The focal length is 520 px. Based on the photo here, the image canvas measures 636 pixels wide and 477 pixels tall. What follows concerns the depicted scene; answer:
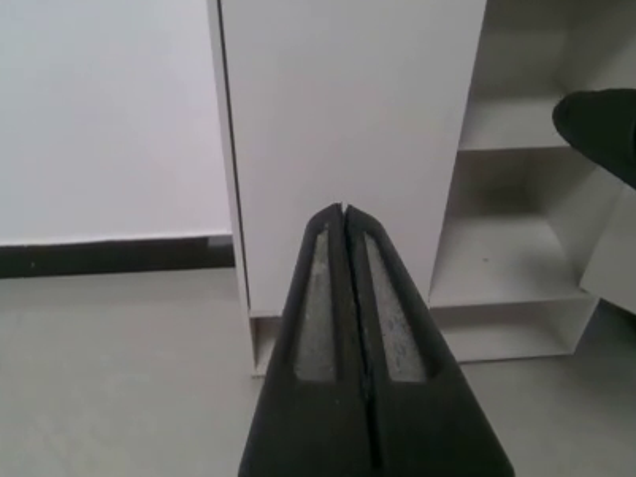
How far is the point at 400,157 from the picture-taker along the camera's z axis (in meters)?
0.512

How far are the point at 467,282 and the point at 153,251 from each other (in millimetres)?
471

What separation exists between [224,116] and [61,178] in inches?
15.47

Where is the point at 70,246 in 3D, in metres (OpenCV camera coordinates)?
(-0.382, 0.012, 0.776)

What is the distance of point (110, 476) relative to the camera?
580 mm

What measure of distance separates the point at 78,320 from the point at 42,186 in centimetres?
20.3

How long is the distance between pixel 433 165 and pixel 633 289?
30.4cm

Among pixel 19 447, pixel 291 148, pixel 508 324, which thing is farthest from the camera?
pixel 508 324

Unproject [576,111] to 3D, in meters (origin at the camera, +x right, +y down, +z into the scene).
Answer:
(0.189, -0.093, 0.385)

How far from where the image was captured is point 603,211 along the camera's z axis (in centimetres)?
61.2

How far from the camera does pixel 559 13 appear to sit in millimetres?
670

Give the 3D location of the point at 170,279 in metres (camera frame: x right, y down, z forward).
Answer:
(-0.236, 0.065, 0.807)

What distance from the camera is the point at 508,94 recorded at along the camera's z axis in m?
0.684

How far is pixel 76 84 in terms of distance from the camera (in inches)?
25.96

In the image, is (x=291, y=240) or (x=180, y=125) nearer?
(x=291, y=240)

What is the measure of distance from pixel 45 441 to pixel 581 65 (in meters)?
0.811

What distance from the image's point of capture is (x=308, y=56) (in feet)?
1.450

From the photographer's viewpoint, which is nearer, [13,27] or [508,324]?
[13,27]

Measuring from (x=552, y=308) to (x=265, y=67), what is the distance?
1.821 feet

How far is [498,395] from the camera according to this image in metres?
0.691

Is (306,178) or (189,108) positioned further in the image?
(189,108)

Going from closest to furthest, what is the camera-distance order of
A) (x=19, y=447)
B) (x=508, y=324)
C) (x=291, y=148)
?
(x=291, y=148) → (x=19, y=447) → (x=508, y=324)

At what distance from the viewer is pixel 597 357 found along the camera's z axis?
0.743 m
